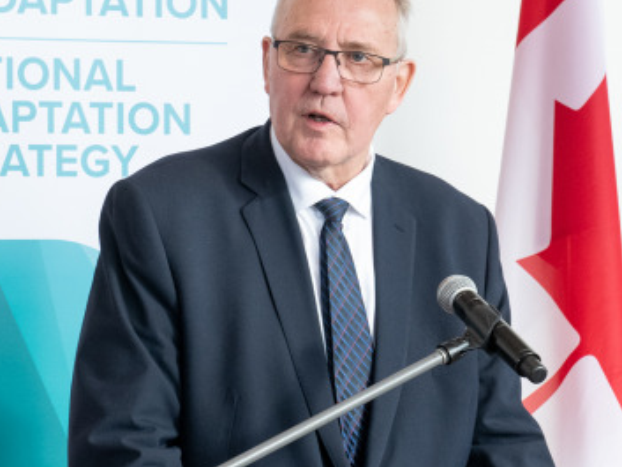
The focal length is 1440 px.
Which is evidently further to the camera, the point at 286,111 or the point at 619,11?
the point at 619,11

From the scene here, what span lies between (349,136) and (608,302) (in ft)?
5.19

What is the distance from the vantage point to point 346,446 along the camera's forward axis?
2085mm

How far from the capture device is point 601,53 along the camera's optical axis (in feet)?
12.0

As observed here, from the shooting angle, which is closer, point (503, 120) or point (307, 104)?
point (307, 104)

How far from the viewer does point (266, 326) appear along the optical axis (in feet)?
6.90

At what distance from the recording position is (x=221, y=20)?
3514 millimetres

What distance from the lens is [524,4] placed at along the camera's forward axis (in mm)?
3735

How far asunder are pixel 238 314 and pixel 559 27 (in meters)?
1.86

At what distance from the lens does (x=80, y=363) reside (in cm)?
211

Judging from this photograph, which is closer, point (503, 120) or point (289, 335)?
point (289, 335)

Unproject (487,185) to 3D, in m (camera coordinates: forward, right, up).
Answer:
(4.01, 0.49, 0.13)

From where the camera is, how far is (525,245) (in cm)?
365

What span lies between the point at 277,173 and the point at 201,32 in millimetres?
1327

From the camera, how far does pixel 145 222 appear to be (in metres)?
2.13

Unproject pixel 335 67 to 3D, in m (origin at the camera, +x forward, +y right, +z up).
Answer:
(2.16, 0.04, 0.25)

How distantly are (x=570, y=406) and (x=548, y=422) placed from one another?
66 mm

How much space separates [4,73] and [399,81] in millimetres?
1405

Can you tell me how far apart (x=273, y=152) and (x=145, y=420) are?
1.67 ft

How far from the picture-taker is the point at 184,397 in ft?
6.91

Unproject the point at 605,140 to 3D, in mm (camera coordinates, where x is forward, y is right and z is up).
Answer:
(3637, 737, 232)
